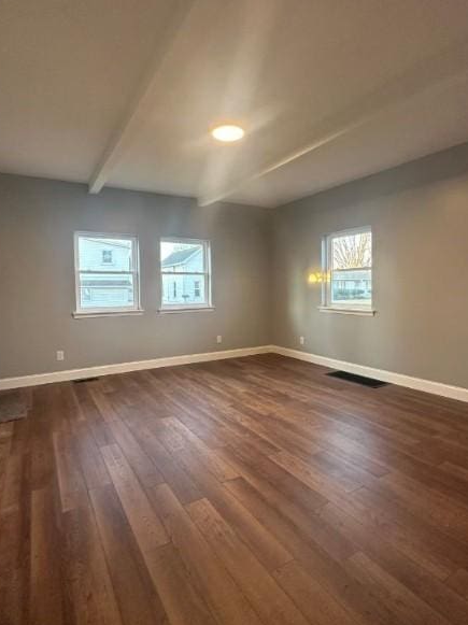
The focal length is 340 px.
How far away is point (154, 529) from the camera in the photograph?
5.96 feet

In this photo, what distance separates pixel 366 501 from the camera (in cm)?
205

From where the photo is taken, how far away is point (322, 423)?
319cm

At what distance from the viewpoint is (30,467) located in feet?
8.03

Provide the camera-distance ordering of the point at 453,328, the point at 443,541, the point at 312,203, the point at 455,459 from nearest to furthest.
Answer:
the point at 443,541 < the point at 455,459 < the point at 453,328 < the point at 312,203

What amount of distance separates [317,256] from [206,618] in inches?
188

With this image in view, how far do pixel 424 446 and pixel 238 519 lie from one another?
1.68 meters

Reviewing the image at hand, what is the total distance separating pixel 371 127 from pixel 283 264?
314 centimetres

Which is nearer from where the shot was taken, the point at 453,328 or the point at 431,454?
the point at 431,454

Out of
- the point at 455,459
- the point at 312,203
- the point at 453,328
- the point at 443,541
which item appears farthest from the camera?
the point at 312,203

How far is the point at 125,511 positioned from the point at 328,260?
443cm

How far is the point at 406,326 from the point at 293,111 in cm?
284

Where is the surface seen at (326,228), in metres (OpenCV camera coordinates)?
(1.41, -1.30, 5.21)

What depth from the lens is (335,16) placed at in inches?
71.7

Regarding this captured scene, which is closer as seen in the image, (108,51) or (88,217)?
(108,51)

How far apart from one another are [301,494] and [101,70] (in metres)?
3.05

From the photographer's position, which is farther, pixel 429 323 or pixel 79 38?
pixel 429 323

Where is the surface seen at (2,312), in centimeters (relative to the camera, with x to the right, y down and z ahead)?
(-296, -1, 425)

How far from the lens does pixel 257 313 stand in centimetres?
634

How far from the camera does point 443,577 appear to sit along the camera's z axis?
5.05ft

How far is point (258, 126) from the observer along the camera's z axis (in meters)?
3.07

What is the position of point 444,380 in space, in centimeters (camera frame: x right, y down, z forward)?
(235, 75, 389)

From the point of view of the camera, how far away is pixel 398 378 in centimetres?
434
